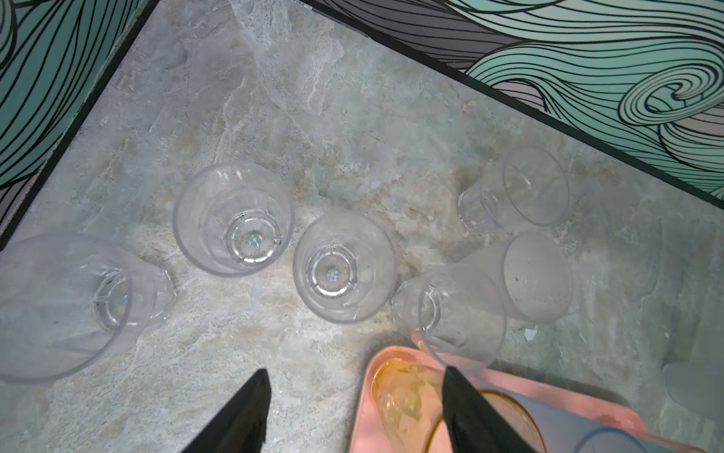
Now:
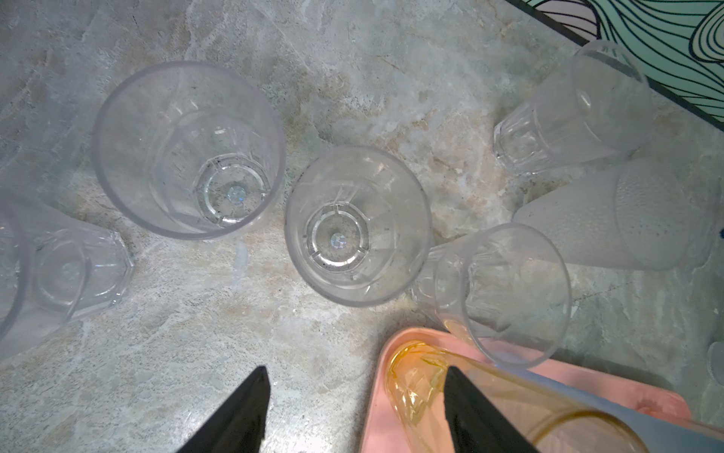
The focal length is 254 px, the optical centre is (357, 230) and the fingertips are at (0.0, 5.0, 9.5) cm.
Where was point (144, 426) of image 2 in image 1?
[177, 424]
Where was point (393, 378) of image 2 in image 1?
[377, 388]
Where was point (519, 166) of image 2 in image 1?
[475, 226]
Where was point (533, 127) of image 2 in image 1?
[481, 200]
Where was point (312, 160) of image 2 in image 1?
[313, 213]
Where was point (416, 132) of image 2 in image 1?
[395, 188]
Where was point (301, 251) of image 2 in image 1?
[304, 283]
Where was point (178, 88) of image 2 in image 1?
[222, 174]
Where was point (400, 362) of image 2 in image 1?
[383, 375]
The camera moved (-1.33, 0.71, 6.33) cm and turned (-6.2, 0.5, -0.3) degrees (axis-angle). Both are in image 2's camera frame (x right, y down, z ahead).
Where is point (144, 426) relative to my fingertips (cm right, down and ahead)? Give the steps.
Same point in image 1: (177, 424)
Lens distortion: small
Without the rotation = (177, 424) rotated by (6.2, -0.5, 0.3) degrees = (186, 384)
Parallax in x = 186 - 144 = 42 px
Pixels from centre = 186 - 357 = -171 px
Depth = (focal length · move right - pixels from centre · move ahead) / parallax = (254 · (-1.33) - (-171) · 6.33) / 42 = (-337.82 - (-1082.43)) / 42 = 744.61 / 42 = 17.7 cm
Right of the camera ≈ -14.9 cm
Down from the camera ≈ 12.8 cm
Offset = (right, down, depth) - fingertips = (-14.9, 12.8, 17.7) - (0.0, 5.0, 9.5) = (-14.9, 7.8, 8.2) cm
Would the fingertips close on that exact spot? no
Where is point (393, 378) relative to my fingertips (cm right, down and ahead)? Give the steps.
Same point in image 1: (377, 388)
Lens distortion: small, but non-square pixels can throw off triangulation
Depth ≈ 21.0 cm
Right of the camera ≈ 3.0 cm
Down from the camera ≈ 11.4 cm
Offset = (right, down, depth) - fingertips = (3.0, 11.4, 21.0) - (0.0, 5.0, 9.5) = (3.0, 6.4, 11.5) cm
Would the fingertips close on that exact spot? no
